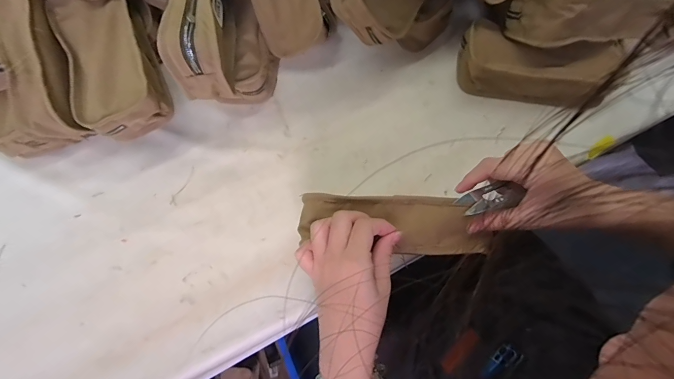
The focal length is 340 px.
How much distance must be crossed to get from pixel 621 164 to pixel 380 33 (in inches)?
30.32

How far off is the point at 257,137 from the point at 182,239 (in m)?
0.16

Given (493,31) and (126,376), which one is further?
(493,31)

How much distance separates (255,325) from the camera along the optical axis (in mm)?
390

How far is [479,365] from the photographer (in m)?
0.51

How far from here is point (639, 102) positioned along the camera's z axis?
0.56m

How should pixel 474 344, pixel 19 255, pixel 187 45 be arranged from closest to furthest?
pixel 187 45
pixel 19 255
pixel 474 344

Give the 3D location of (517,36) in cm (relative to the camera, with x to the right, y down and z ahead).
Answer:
(22.6, -19.2, 41.6)

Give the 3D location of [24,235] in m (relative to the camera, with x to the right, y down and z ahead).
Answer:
(-0.387, 0.056, 0.438)

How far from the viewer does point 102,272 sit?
0.42 metres

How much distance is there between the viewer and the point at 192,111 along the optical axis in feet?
1.54

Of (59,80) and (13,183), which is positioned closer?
(59,80)

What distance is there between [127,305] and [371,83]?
0.41 m

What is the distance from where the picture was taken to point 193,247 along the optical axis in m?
0.42

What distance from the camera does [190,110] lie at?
1.546ft

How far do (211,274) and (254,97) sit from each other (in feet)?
0.76

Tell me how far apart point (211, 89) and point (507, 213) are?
1.093 feet

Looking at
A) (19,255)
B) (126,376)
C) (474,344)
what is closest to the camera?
(126,376)

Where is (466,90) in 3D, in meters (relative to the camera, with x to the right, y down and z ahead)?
(0.175, -0.134, 0.452)

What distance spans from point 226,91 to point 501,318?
0.52 m

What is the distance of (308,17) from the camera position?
1.418ft

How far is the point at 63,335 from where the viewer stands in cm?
39.2
